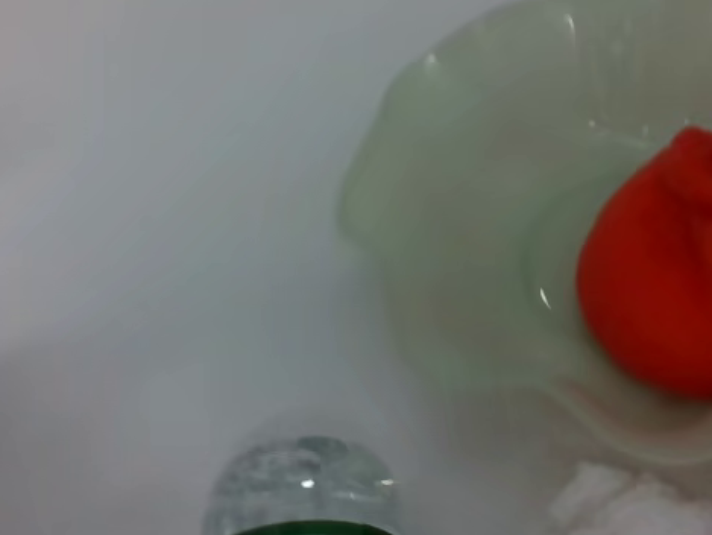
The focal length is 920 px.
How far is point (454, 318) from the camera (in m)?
0.35
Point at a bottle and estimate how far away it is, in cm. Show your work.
Position in the image: (302, 514)
Edges: (207, 516), (396, 516)
Size in the image = 396 - 207 = 189 px
Real size ≈ 5.5 cm
Distance from the camera = focal length * real size / size in the image = 920 * 5.5 / 189 = 26.8 cm
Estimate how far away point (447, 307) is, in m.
0.35
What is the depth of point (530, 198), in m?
0.38
